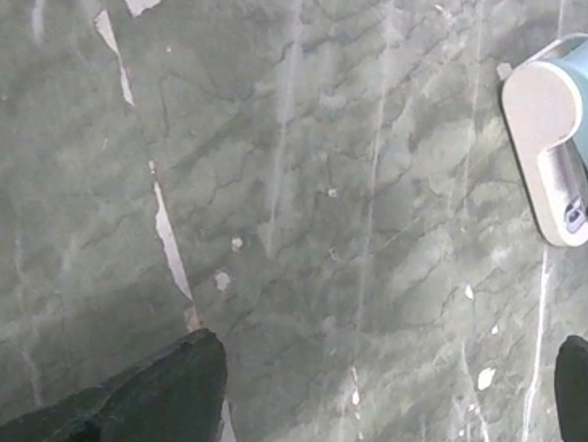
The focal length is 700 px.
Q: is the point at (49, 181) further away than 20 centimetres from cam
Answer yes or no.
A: No
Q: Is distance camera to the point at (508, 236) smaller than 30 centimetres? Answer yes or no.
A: Yes
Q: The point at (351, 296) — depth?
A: 17.9 centimetres
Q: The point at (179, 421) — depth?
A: 12.7 centimetres
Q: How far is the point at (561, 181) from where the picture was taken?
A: 21.7 centimetres
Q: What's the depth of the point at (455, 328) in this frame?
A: 20.0 centimetres
